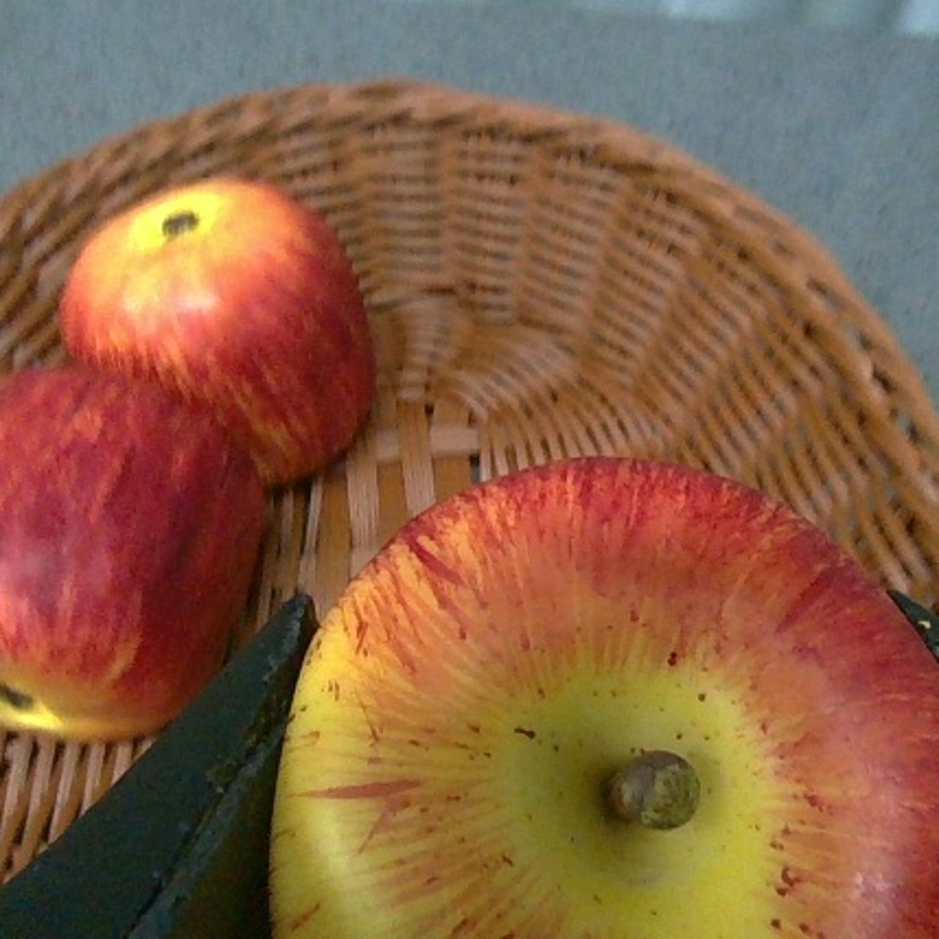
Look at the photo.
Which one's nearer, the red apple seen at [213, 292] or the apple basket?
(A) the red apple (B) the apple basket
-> (A) the red apple
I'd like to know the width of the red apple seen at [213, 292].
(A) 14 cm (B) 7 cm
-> (B) 7 cm
